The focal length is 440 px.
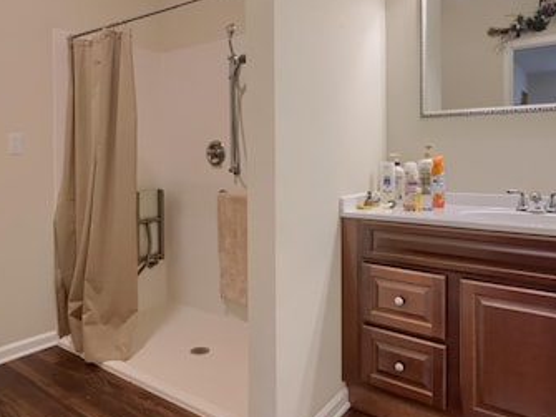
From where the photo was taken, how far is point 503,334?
5.47 ft

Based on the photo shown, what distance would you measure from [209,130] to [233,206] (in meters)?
0.57

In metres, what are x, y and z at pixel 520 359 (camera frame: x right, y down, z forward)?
(0.82, 0.50, 1.65)

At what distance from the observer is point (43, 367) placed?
2283mm

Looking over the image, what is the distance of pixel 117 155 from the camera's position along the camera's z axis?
2311 millimetres

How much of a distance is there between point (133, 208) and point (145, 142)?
75 centimetres

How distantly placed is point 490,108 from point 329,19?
0.89 meters

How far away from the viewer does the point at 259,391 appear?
1635 mm

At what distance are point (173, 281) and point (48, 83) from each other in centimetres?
161

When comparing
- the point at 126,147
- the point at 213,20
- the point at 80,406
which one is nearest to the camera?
the point at 80,406

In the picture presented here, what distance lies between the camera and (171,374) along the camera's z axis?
2.25 meters

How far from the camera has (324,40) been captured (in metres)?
1.73

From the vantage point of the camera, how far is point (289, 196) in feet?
5.20

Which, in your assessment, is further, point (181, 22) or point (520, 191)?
point (181, 22)

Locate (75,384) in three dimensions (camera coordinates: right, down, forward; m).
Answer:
(-0.98, 0.83, 2.14)

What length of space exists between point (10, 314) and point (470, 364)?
2232 mm

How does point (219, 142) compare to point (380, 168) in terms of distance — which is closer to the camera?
point (380, 168)

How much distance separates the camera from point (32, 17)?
223 cm

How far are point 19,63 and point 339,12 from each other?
1.73 meters

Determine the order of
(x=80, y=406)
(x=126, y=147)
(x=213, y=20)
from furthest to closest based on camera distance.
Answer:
(x=213, y=20) → (x=126, y=147) → (x=80, y=406)

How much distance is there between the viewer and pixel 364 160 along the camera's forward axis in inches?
83.4

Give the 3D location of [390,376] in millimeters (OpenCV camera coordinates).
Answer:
(443, 662, 1910)
